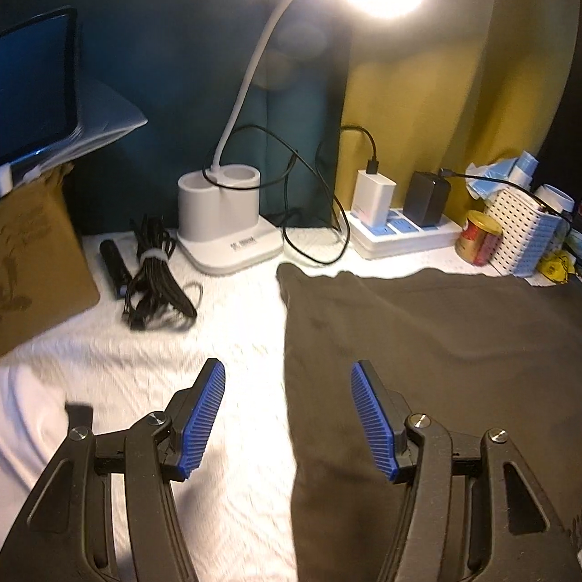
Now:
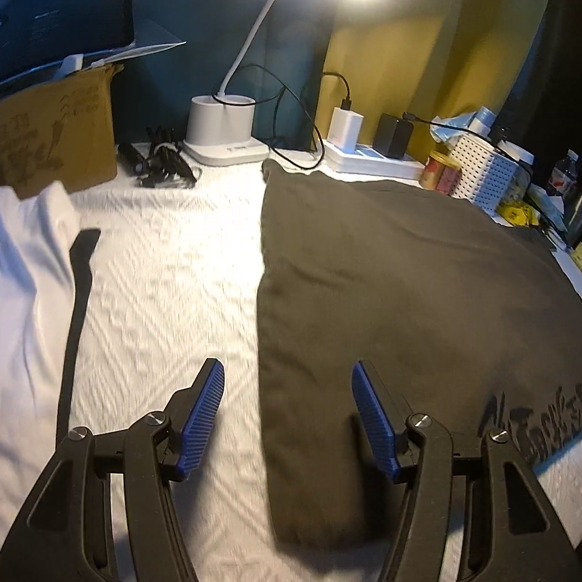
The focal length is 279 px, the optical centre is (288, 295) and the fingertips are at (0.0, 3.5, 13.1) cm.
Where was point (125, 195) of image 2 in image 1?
[111, 350]
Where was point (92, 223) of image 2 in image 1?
[81, 392]
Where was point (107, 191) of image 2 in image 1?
[89, 341]
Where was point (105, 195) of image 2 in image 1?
[88, 348]
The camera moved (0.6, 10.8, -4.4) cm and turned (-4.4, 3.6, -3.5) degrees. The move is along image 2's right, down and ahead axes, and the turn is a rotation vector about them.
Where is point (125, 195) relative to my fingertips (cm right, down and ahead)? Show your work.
Same point in image 1: (111, 350)
Lens distortion: too large to triangulate
Depth ~ 20.7 cm
Right of the camera ~ -14.6 cm
Down from the camera ~ -9.0 cm
Offset = (right, down, depth) - fingertips = (-14.6, -9.0, 20.7) - (0.0, 3.5, 13.1) = (-14.6, -12.5, 7.6) cm
Would closing now pinch that exact spot? no
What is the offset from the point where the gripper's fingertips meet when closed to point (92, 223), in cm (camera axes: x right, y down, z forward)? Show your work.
Same point in image 1: (81, 392)
Lens distortion: too large to triangulate
Depth ~ 18.8 cm
Right of the camera ~ -16.6 cm
Down from the camera ~ -6.1 cm
Offset = (right, down, depth) - fingertips = (-16.6, -6.1, 18.8) - (0.0, 3.5, 13.1) = (-16.6, -9.6, 5.7) cm
Would closing now pinch that exact spot? no
